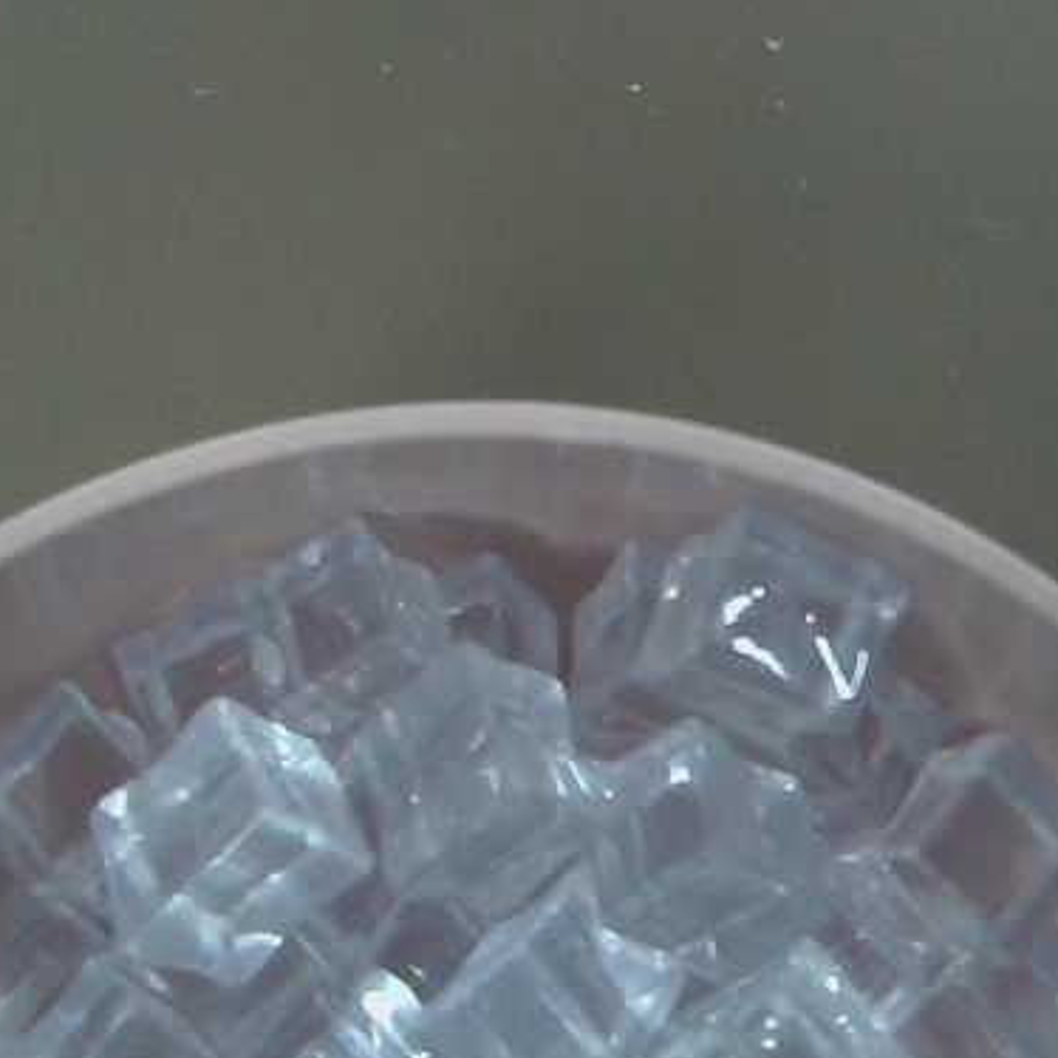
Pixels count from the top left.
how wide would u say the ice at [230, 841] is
Approximately 1.4 inches
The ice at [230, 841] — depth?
Approximately 6.4 inches
